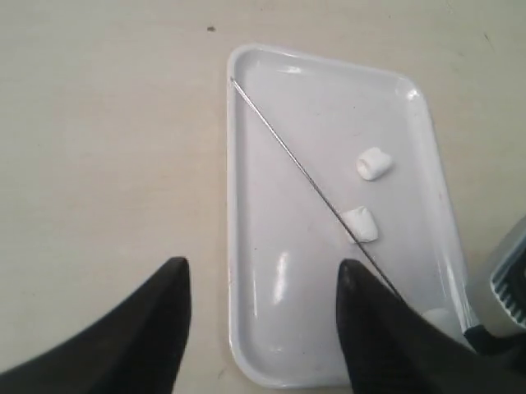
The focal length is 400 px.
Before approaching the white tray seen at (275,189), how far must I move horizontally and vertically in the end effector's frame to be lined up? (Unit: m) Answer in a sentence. The sideways and vertical offset from the gripper's axis to the white tray seen at (275,189) is 0.009 meters to the right and 0.045 meters down.
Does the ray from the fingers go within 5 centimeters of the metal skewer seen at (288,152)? yes
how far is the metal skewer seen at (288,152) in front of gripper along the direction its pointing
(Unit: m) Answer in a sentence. The approach-axis offset between the TCP and the metal skewer seen at (288,152) is 0.214 meters.
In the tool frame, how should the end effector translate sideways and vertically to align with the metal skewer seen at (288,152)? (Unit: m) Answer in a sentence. Aligning the claw with the metal skewer seen at (288,152) in the gripper's own frame takes 0.020 meters to the right and 0.023 meters down.
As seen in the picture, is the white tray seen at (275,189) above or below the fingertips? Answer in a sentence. In the picture, the white tray seen at (275,189) is above the fingertips.
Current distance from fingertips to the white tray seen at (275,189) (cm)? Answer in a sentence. The separation between the fingertips and the white tray seen at (275,189) measures 19.4 centimeters.
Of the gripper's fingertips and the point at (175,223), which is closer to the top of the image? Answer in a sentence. The point at (175,223) is closer to the top edge than the gripper's fingertips.
